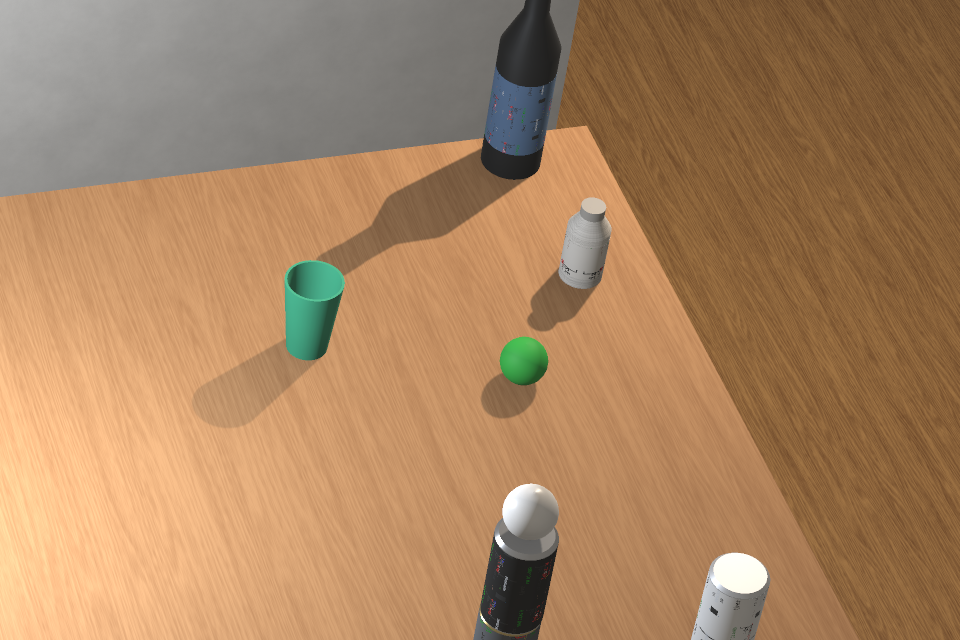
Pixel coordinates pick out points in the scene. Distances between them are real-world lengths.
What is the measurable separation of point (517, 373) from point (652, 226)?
1.583 m

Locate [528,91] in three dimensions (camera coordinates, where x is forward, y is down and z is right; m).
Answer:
(3.932, -0.279, 0.059)

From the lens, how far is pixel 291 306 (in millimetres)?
3693

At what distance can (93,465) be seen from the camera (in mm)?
3584

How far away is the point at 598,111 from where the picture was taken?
5.479m

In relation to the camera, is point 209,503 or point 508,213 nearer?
point 209,503

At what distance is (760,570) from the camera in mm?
3428

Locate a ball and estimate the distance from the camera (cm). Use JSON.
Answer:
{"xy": [530, 511], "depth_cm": 321.0}

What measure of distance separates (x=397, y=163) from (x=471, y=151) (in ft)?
0.329

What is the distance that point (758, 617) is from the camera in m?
3.441

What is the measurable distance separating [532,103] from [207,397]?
0.579 meters

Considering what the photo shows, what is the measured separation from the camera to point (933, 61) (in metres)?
5.698

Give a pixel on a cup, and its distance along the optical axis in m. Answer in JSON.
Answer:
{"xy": [311, 307], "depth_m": 3.678}

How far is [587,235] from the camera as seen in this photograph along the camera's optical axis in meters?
3.845

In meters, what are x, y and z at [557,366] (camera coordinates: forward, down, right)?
(3.794, 0.055, 0.091)

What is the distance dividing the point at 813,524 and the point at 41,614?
1.711m

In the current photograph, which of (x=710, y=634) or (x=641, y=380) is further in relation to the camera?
(x=641, y=380)

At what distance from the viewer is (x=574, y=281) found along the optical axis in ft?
12.770
